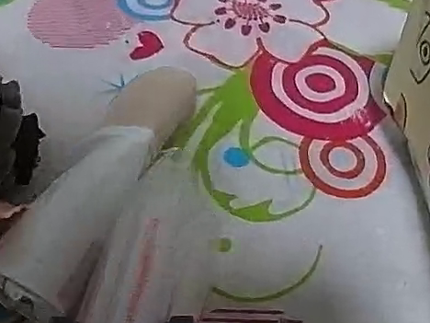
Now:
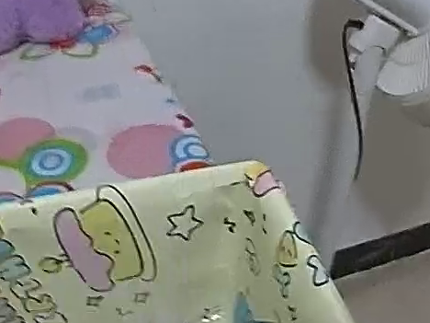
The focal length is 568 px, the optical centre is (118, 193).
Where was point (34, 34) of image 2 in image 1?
out of view
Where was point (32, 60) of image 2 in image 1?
out of view
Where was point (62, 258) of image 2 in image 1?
out of view
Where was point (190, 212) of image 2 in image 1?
out of view
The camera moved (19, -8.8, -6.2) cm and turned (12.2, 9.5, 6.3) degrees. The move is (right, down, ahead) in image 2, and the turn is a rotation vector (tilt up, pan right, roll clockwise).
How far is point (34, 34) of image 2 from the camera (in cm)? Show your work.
Same point in image 1: out of view, so can't triangulate
Depth by eye ~ 52.1 cm
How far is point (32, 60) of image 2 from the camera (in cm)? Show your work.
Same point in image 1: out of view, so can't triangulate
Depth by eye ~ 50.8 cm
